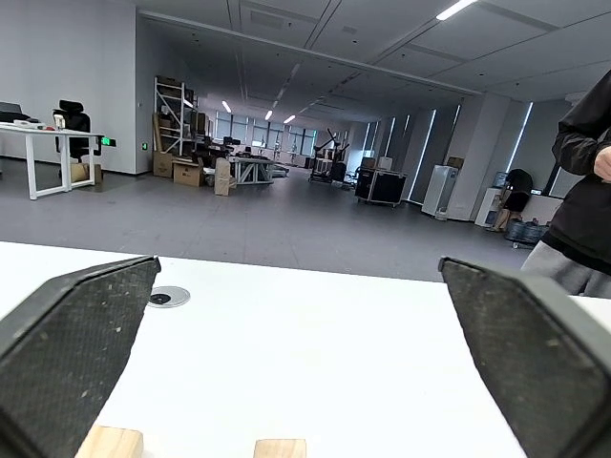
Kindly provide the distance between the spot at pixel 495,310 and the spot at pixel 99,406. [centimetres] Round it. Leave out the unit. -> 10
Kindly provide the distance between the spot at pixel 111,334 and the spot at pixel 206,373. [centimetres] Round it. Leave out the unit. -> 23
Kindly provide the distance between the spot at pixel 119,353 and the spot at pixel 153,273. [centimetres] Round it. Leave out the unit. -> 3
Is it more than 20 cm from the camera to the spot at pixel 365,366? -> Yes
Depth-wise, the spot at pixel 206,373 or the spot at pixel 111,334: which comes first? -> spot at pixel 111,334
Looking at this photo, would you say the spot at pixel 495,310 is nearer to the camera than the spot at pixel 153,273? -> Yes
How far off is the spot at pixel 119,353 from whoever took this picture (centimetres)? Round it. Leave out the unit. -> 8
